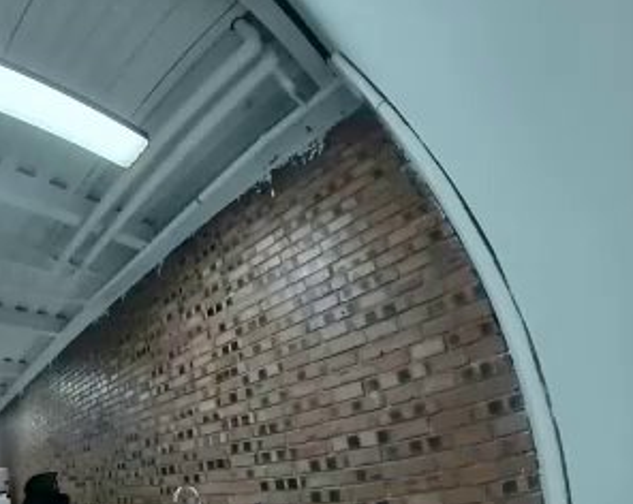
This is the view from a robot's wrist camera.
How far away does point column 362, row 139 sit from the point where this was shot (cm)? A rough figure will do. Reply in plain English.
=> The range from the camera to point column 362, row 139 is 168 cm.
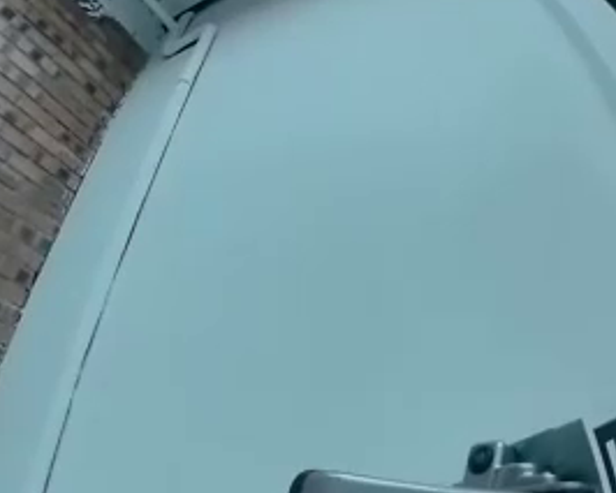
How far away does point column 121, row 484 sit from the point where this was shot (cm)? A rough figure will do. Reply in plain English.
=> The range from the camera to point column 121, row 484 is 39 cm.
